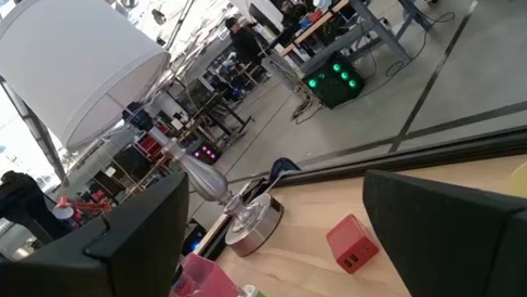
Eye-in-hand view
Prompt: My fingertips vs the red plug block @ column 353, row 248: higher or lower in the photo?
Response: higher

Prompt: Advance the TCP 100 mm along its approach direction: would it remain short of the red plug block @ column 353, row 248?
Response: yes

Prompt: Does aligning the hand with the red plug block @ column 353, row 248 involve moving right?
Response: yes

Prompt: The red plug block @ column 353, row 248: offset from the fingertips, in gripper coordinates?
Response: 106 mm right, 209 mm down, 224 mm forward

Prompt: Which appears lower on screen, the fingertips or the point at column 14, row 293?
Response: the point at column 14, row 293

